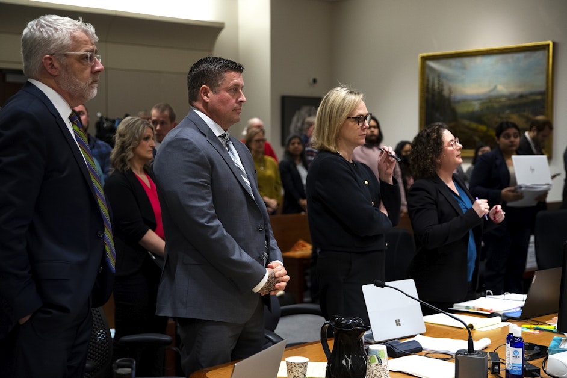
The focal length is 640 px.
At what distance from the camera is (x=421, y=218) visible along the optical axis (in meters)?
2.97

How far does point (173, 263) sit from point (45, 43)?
0.83 metres

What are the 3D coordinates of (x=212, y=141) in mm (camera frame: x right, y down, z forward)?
(-251, -166, 2254)

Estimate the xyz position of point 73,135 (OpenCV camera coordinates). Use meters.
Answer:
(-0.63, -0.16, 1.92)

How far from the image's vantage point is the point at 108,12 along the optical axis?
7.25 metres

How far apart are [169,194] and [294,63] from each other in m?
6.51

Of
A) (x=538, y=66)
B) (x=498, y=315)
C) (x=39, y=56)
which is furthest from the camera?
(x=538, y=66)

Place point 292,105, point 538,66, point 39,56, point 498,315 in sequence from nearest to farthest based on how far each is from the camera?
1. point 39,56
2. point 498,315
3. point 538,66
4. point 292,105

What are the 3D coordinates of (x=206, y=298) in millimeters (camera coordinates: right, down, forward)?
(-258, 368, 2158)

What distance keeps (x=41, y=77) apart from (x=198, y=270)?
2.59 feet

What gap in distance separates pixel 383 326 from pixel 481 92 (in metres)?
5.88

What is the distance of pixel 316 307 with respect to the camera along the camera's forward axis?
3.05 metres

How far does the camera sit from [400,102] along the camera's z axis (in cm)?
826

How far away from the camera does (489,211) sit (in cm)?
309

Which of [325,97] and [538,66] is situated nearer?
[325,97]

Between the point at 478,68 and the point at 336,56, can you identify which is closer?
the point at 478,68

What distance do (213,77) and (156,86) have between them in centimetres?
583

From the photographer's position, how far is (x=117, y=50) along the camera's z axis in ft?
25.2

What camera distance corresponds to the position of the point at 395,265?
3270 mm

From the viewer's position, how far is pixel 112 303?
3836 millimetres

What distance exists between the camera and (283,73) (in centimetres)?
830

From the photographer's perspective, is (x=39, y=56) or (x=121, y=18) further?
(x=121, y=18)

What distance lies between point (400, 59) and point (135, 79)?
3340 mm
